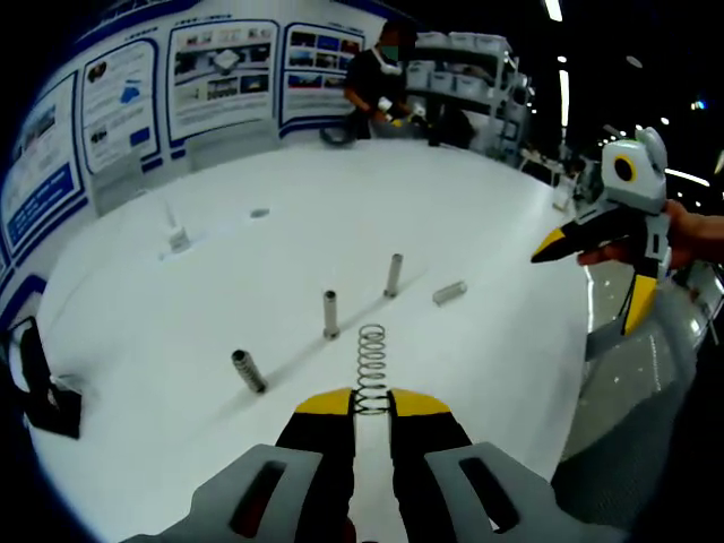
true distance the spring @ (370,358) to point (446,86): 272.9 cm.
true distance point (224,257) to point (246,236): 6.1 cm.
true distance point (423,353) to point (238,94): 220.3 cm.
true distance point (424,79) to point (186,345): 291.4 cm.
camera range to the spring @ (370,358): 22.5 cm.
range to point (446,86): 181.2 cm.
relative depth point (224,257) wrt point (186,345): 11.7 cm.
